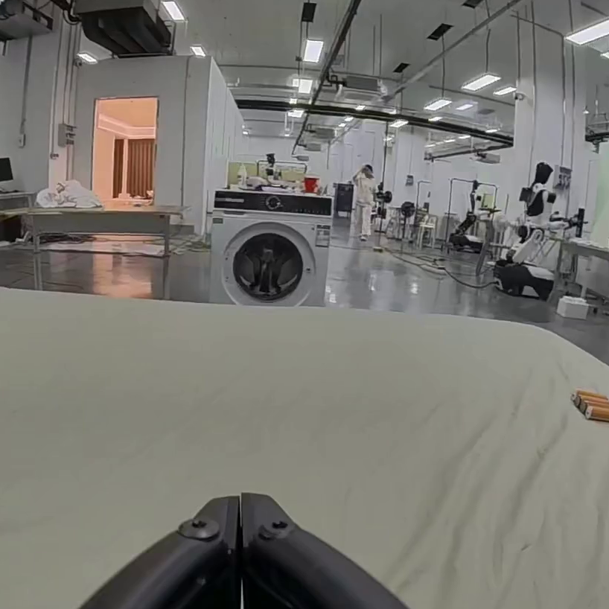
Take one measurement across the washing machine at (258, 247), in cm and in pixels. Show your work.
True size ~ 57.0 cm
Edge pixels: (211, 245), (328, 252)
Apparent size = sqrt((328 - 211)**2 + (252 - 245)**2) = 117 px
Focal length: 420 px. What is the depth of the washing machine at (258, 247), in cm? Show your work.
Distance = focal length * true size / apparent size = 420 * 57.0 / 117 = 204.6 cm
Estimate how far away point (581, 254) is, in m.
3.88
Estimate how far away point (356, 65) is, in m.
7.63
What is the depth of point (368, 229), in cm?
704.8
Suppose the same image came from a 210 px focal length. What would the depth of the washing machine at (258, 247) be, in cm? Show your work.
Distance = focal length * true size / apparent size = 210 * 57.0 / 117 = 102.3 cm
